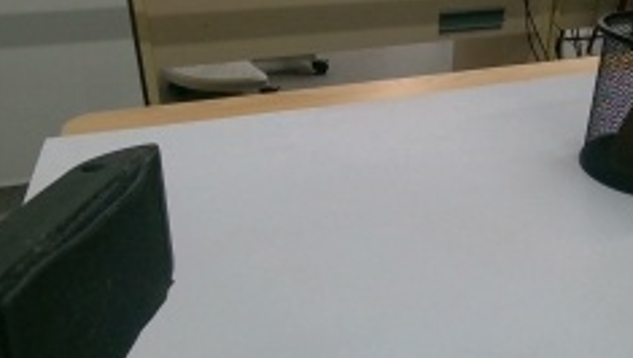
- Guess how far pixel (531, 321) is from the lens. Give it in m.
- 0.259m from the camera.
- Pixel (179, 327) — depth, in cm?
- The camera is 26.8cm from pixel (179, 327).
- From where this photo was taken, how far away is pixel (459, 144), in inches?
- It's about 16.4in away.
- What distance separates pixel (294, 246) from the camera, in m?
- 0.316m, roughly.
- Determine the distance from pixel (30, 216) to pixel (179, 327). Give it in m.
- The distance is about 0.205m.
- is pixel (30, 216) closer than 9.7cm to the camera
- Yes.
